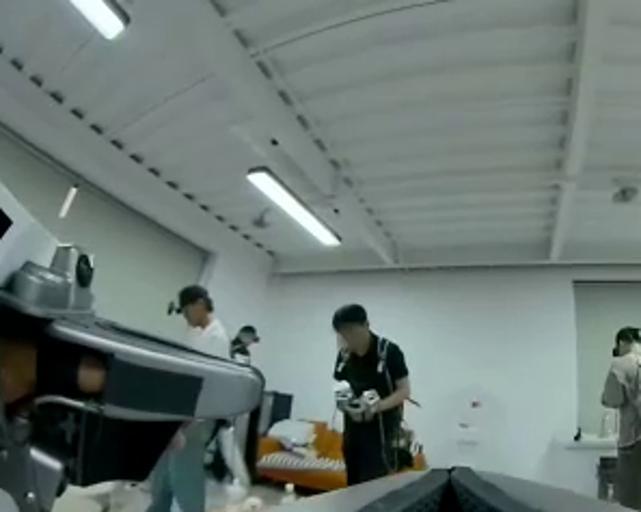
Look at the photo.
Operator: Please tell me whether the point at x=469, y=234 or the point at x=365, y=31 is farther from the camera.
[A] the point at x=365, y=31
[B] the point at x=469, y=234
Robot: B
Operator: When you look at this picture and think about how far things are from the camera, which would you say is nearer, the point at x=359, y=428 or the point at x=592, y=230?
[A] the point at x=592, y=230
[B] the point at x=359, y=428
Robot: B
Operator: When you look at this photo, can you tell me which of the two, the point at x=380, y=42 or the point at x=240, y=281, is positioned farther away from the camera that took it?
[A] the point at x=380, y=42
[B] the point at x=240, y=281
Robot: B
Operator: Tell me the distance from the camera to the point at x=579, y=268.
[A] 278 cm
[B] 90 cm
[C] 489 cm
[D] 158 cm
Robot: A
